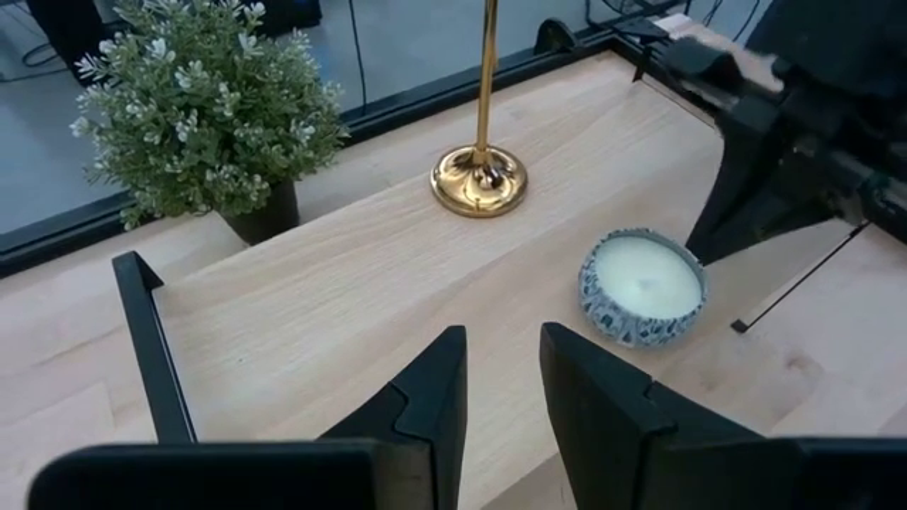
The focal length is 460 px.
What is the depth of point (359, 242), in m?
0.289
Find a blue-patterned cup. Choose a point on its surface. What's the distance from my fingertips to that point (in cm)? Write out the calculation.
Where the fingertips would meet: pixel (500, 340), depth ≈ 11.0 cm
Blue-patterned cup: pixel (634, 330), depth ≈ 22.1 cm
Ahead = object depth − fingertip depth = 22.1 − 11.0 = 11.1 cm
Right of the fingertips ≈ 7.5 cm
Down from the fingertips ≈ 1.5 cm
Total distance = √(ahead² + right² + down²) = √(11.1² + 7.5² + 1.5²) = 13.5 cm
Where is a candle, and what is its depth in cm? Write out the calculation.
Pixel: (644, 292)
Edge pixels: (587, 257), (693, 319)
Size in the image = √((693 − 587)² + (319 − 257)²) = 123 px
True size ≈ 5.8 cm
Depth = focal length × true size ÷ size in the image = 460 × 5.8 ÷ 123 = 21.7 cm
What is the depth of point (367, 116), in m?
0.568
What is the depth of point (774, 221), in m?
0.228
